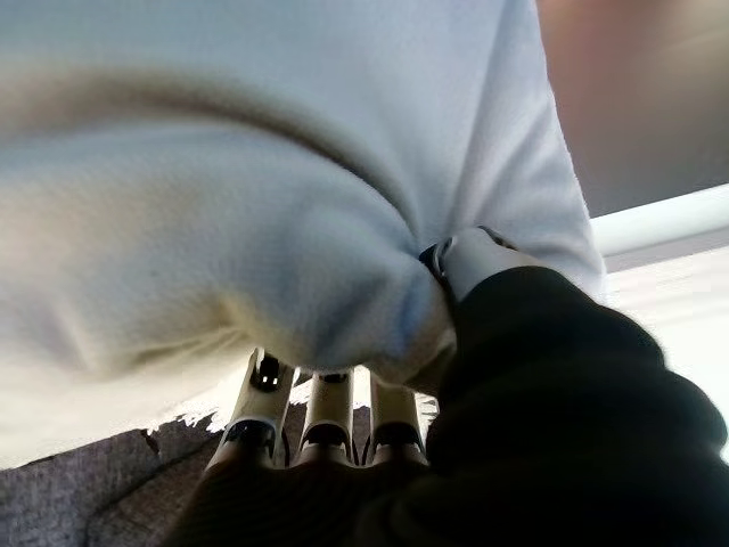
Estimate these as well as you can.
How far apart, point to point, are the point at (285,206) and the cushion @ (229,171)?
1.3 cm
How far apart, point to point, are the point at (388,82) and the point at (514,47)?
4.7 cm
How far apart, point to point, are the point at (466,145) and the point at (181,454)?
52.9 cm
How far apart, point to point, are the point at (198,278) and the point at (377,170)?
5.1 cm
Is the cushion @ (229,171) in excess of 5 cm from the lens?
yes
